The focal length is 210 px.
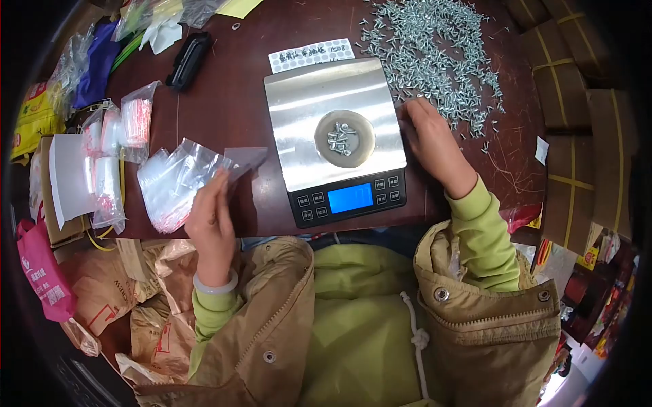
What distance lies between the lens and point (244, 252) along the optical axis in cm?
40.6

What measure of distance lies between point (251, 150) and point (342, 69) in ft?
2.18

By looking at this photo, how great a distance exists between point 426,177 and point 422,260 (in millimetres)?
143

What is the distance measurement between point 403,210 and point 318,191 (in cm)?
13.4

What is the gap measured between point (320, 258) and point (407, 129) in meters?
0.23

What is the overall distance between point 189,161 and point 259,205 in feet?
0.46

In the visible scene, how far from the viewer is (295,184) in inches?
10.27

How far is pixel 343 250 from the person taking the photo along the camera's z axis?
1.008ft

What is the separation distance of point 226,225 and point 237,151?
114 mm

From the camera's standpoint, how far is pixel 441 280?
16.2 centimetres

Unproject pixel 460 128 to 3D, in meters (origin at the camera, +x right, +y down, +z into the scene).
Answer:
(0.225, -0.123, 0.280)

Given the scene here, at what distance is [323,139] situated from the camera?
0.24 m

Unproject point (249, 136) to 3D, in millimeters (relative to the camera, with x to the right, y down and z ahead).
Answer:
(-111, -95, 277)

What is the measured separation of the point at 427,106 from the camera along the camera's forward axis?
0.23 m

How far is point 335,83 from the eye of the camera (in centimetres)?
81.7

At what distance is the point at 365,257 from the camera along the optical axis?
310 mm

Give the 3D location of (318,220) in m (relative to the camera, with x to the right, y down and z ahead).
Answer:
(-0.011, 0.025, 0.293)

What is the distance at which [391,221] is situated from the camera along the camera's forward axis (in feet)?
1.02
